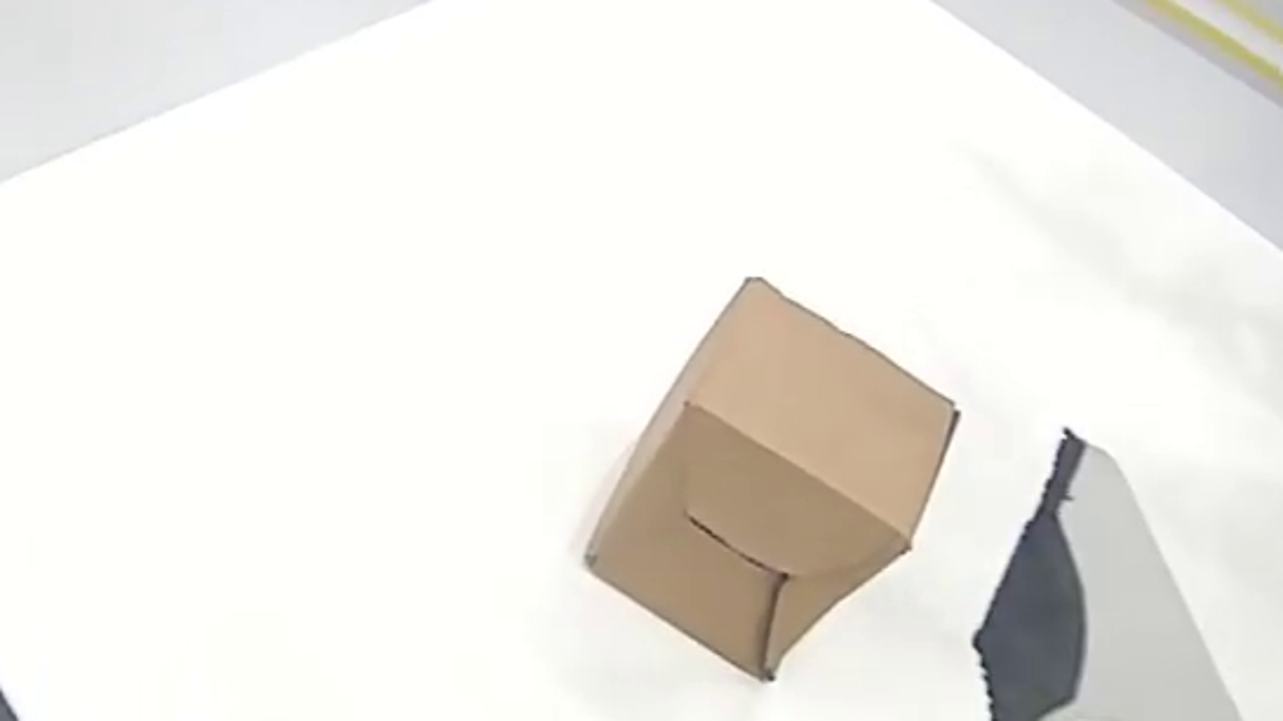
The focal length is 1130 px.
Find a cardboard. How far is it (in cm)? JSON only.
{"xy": [776, 484], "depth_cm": 33.2}
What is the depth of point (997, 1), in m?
2.463
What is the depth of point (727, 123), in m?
0.599
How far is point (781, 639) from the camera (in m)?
0.366
